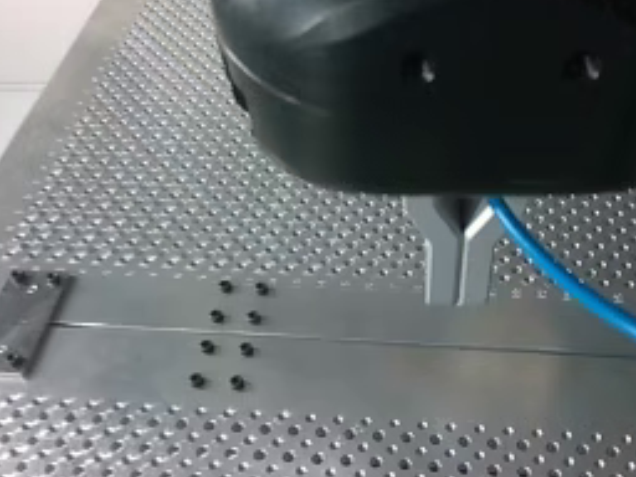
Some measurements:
The depth of pixel (45, 314) is 62.2 cm.
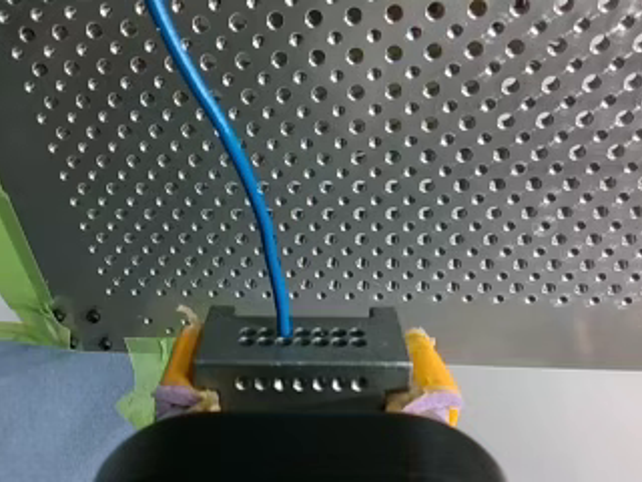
The depth of pixel (239, 274) is 42.4 cm.
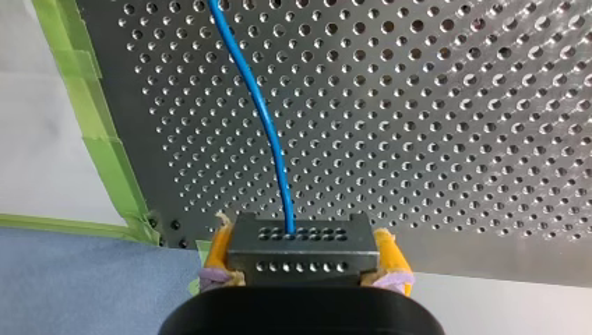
The depth of pixel (38, 152) is 46.2 cm.
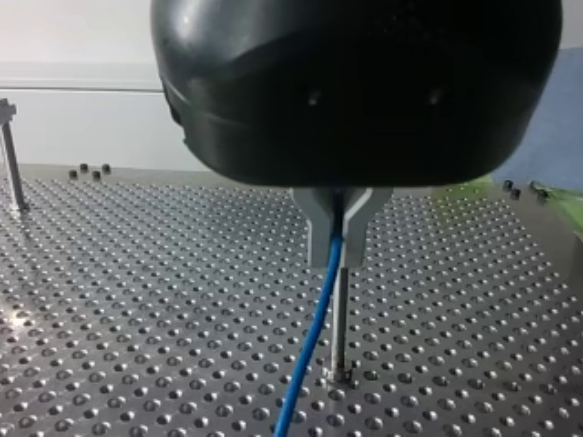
The depth of the perforated metal tabletop seen at (126, 301) is 40.5 cm.
